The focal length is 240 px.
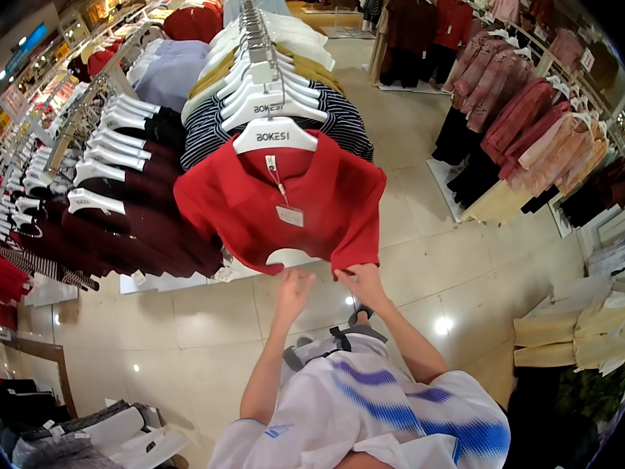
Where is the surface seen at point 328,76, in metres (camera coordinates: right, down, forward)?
(0.046, -0.416, 0.535)

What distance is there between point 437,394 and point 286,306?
0.325 m

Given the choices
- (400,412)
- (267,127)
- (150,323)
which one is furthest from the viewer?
(150,323)

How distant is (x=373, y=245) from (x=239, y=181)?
31.0 centimetres

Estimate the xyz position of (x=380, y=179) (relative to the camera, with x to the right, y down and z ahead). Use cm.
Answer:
(12.6, -10.2, 42.5)

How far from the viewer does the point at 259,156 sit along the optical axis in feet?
1.302

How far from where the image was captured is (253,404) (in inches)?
15.01

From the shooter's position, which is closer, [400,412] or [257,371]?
[400,412]

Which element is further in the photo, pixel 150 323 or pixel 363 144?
pixel 150 323

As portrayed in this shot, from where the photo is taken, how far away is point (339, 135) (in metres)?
0.445

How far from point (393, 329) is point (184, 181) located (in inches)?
19.18

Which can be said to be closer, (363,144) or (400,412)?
(400,412)

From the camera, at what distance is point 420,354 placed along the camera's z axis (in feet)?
1.320

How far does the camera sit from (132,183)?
385 millimetres

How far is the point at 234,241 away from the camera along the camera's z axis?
1.954 feet

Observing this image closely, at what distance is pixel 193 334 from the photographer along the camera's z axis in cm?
135.6

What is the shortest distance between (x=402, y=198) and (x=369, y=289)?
1.694m

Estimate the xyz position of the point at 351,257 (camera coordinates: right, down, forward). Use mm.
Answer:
(82, 49, 499)

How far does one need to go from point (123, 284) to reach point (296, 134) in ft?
6.041

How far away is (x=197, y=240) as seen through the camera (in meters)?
0.491

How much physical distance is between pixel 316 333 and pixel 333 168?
1.209 meters

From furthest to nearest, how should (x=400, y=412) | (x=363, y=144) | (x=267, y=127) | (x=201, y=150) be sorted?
1. (x=363, y=144)
2. (x=201, y=150)
3. (x=267, y=127)
4. (x=400, y=412)

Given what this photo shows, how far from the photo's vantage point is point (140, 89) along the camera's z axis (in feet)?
1.830
